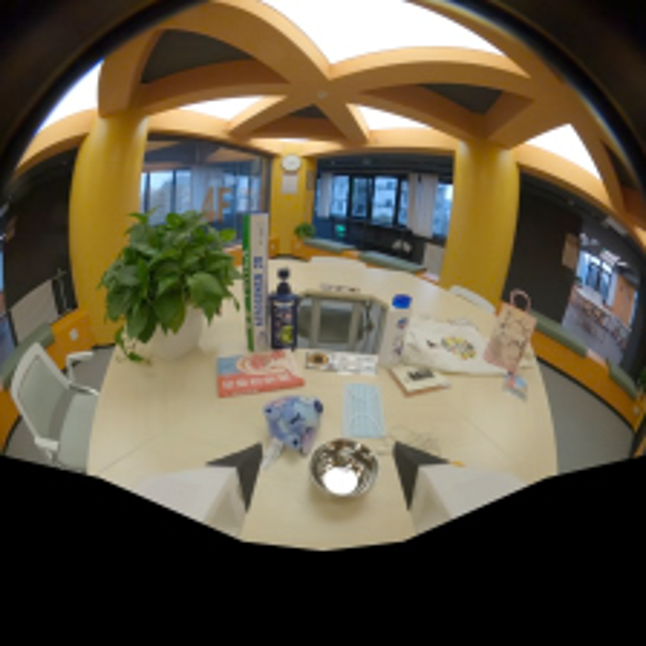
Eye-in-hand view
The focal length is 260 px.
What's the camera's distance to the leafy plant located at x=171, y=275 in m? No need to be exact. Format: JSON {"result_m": 0.45}
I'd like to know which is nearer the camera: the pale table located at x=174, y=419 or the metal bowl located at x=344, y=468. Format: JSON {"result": "metal bowl"}
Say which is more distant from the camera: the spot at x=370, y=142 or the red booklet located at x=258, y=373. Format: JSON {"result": "spot at x=370, y=142"}
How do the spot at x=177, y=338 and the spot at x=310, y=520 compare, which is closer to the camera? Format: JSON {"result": "spot at x=310, y=520"}
